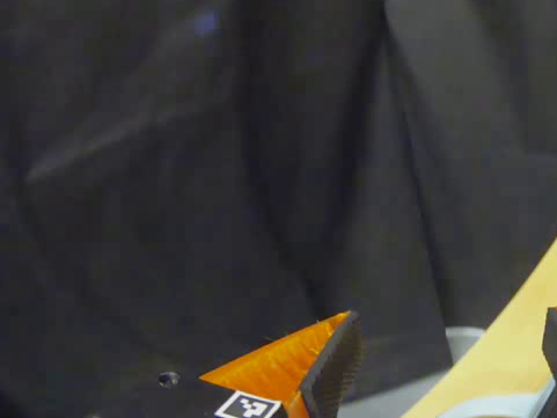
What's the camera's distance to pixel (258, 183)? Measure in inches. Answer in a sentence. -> Pixel (258, 183) lies at roughly 24.2 inches from the camera.
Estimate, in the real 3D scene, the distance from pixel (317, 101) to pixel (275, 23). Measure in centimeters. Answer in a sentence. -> The Euclidean distance from pixel (317, 101) to pixel (275, 23) measures 15.8 centimeters.
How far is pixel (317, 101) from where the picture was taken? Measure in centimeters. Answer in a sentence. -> Looking through the camera, pixel (317, 101) is about 57.0 centimeters away.
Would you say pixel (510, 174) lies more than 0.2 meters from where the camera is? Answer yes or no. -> yes
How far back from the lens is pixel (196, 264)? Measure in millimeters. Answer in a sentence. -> The range from the camera to pixel (196, 264) is 666 millimeters.
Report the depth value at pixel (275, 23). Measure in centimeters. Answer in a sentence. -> In camera coordinates, pixel (275, 23) has a depth of 50.5 centimeters.
